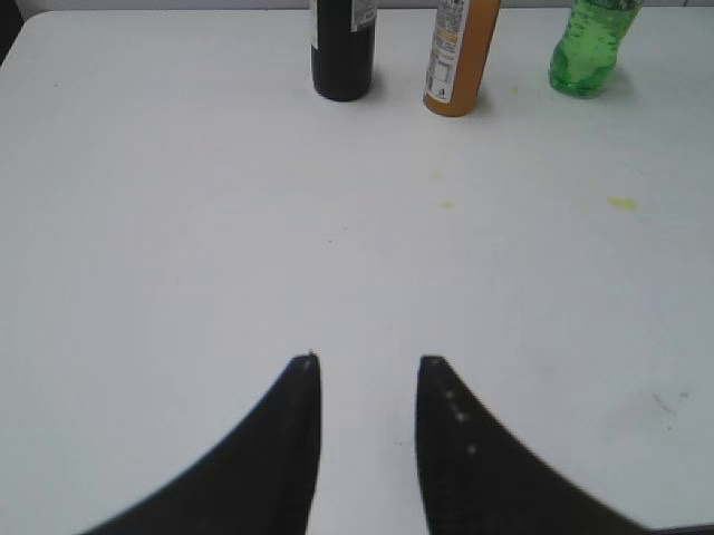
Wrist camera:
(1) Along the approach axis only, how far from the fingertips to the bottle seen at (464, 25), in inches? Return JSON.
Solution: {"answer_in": 15.3}
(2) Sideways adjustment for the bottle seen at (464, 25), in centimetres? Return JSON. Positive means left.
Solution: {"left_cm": -8.3}
